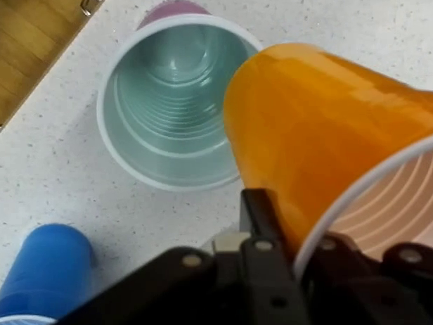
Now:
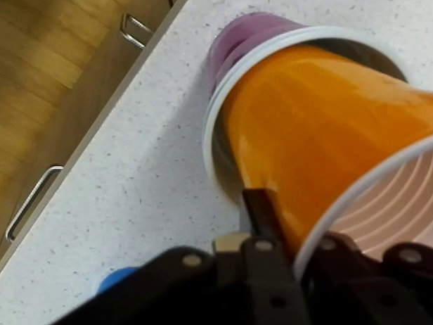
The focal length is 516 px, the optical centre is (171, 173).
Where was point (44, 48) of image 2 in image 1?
[19, 18]
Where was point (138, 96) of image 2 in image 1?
[71, 64]
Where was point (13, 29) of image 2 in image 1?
out of view
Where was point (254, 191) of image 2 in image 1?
on the gripper
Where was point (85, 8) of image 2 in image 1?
out of view
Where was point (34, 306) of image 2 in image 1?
out of view
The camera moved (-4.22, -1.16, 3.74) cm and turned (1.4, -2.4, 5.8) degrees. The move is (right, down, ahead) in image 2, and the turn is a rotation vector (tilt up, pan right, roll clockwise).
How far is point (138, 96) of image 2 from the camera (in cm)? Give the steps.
In image 1: (71, 64)
Lens distortion: small
Corrected for the turn = (71, 64) rotated by (-1.4, 2.4, -5.8) degrees = (84, 87)
Shift in x = 84 - 138 = -54 px
Pixels from centre = 84 - 171 = -87 px
Depth = (focal length * move right - pixels from centre * move ahead) / shift = (516 * (-4.22) - (-87) * 3.74) / (-54) = (-2177.52 - (-325.38)) / (-54) = -1852.14 / (-54) = 34.3 cm
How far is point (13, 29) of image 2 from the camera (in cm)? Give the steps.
In image 1: out of view, so can't triangulate
Depth by eye ≈ 117.6 cm
